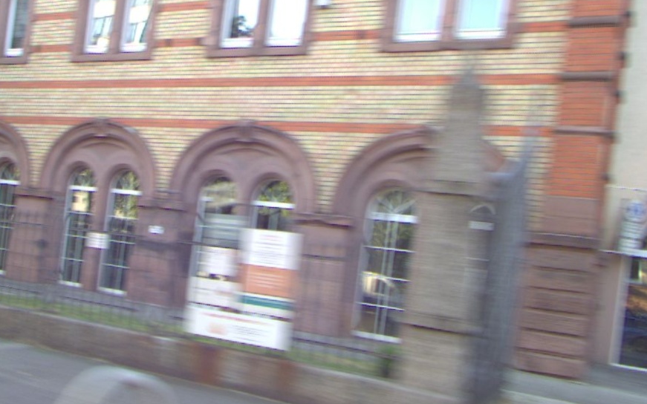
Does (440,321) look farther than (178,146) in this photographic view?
No

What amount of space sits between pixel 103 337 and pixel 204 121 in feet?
24.5

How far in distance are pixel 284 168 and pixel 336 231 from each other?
5.17 feet

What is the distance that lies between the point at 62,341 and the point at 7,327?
2.76 ft

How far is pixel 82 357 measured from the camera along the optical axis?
24.2ft

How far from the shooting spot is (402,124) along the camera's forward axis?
12.8 metres

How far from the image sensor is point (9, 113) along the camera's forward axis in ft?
53.1

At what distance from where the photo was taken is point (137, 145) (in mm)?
14754

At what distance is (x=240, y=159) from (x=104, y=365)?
7.47 metres

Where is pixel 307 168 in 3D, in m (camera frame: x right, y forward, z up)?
(-0.32, 13.31, 0.57)

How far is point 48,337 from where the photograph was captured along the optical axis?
7.58 meters

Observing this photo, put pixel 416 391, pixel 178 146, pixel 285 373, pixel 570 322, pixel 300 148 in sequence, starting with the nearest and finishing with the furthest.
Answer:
pixel 416 391 → pixel 285 373 → pixel 570 322 → pixel 300 148 → pixel 178 146

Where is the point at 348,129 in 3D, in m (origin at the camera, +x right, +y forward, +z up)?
(0.39, 13.13, 1.20)

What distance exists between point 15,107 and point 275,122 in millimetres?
6647

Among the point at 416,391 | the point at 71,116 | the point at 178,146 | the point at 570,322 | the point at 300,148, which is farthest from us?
the point at 71,116

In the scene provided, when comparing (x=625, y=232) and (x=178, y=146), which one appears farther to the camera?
(x=625, y=232)

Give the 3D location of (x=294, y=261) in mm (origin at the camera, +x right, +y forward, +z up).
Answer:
(-276, 6691, -521)

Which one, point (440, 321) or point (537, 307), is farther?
point (537, 307)

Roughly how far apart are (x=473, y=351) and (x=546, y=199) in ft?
19.0

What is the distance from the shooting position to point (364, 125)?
1304 cm

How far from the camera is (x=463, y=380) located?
628cm

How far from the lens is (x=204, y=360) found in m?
6.84

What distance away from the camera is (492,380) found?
24.5ft
